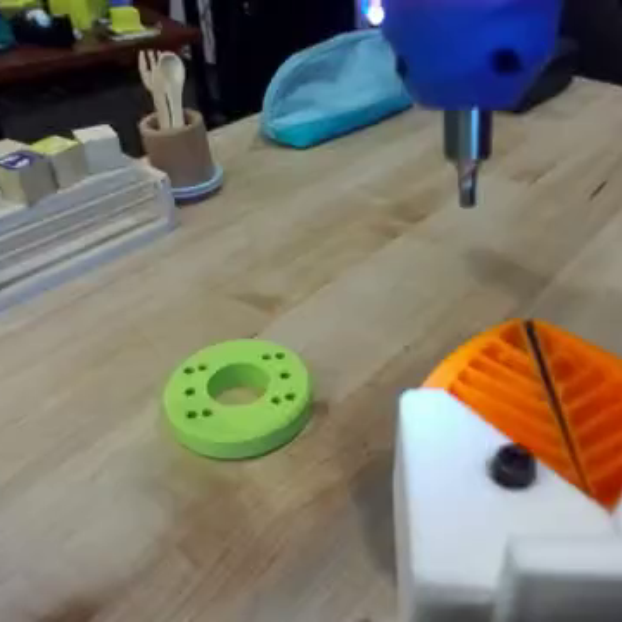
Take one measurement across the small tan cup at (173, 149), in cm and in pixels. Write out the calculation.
True size ≈ 5.7 cm
Edges: (148, 155), (209, 142)
Size in the image = √((209 − 148)² + (155 − 142)²) = 62 px
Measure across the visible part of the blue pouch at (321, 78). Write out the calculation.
True size ≈ 9.7 cm
Edges: (310, 48), (343, 133)
Size in the image = √((343 − 310)² + (133 − 48)²) = 91 px
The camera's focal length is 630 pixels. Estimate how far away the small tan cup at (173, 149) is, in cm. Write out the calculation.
Depth = focal length × true size ÷ size in the image = 630 × 5.7 ÷ 62 = 57.9 cm
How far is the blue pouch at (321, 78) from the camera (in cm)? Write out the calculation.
Depth = focal length × true size ÷ size in the image = 630 × 9.7 ÷ 91 = 67.2 cm
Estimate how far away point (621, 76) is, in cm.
163.9
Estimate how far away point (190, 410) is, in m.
0.37
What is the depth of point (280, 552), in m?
0.32
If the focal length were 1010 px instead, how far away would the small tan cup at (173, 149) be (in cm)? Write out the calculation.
Depth = focal length × true size ÷ size in the image = 1010 × 5.7 ÷ 62 = 92.9 cm
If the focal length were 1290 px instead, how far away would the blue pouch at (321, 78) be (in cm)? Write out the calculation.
Depth = focal length × true size ÷ size in the image = 1290 × 9.7 ÷ 91 = 137.5 cm
